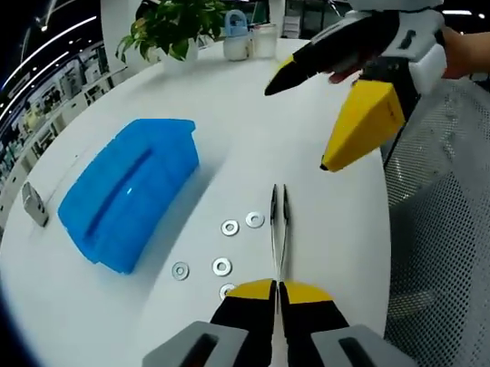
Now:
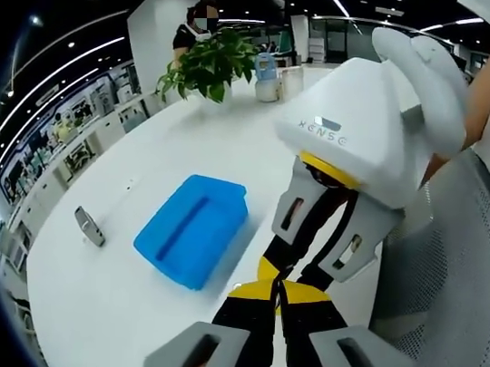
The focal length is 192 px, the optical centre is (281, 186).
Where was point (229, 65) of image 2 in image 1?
[196, 21]
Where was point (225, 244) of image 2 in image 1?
[164, 204]
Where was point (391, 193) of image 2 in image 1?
moved
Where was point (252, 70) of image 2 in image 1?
[221, 27]
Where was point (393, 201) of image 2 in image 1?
moved
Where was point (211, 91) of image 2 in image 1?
[174, 47]
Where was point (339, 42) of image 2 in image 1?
[316, 21]
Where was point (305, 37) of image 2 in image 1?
[281, 15]
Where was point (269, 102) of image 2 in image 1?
[237, 61]
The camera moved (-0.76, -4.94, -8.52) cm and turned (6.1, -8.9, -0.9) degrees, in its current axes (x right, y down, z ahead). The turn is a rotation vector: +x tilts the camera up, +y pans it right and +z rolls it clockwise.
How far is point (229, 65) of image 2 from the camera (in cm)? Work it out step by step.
Match in image 1: (196, 21)
Lens distortion: too large to triangulate
Depth: about 53.5 cm
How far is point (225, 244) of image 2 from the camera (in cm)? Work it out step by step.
Match in image 1: (164, 204)
Lens distortion: too large to triangulate
Depth: about 26.1 cm
